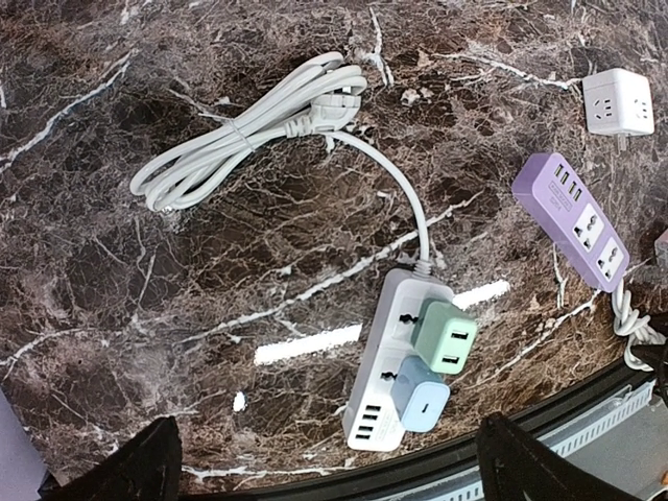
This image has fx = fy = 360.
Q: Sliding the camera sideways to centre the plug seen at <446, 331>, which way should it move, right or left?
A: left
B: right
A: B: right
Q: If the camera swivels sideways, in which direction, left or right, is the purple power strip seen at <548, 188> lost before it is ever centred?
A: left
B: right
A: A: left
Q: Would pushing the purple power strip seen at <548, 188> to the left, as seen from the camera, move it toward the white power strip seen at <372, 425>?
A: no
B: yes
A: B: yes
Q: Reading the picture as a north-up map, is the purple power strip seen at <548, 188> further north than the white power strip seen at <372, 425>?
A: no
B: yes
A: B: yes
